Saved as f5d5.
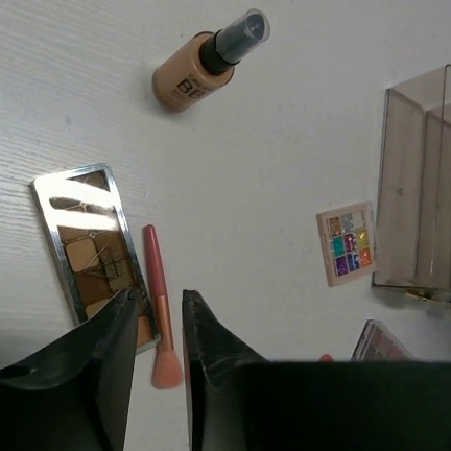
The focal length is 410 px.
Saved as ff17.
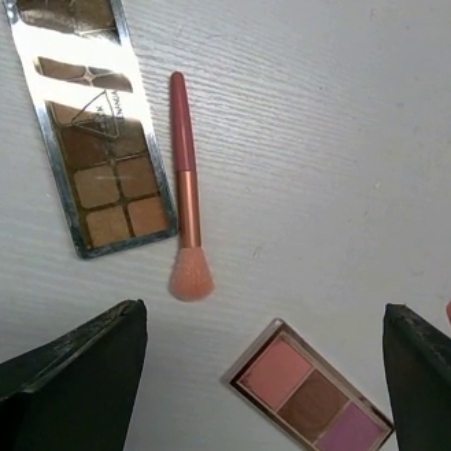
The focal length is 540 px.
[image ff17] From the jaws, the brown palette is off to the left as seen in the photo.
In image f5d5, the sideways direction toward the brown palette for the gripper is left.
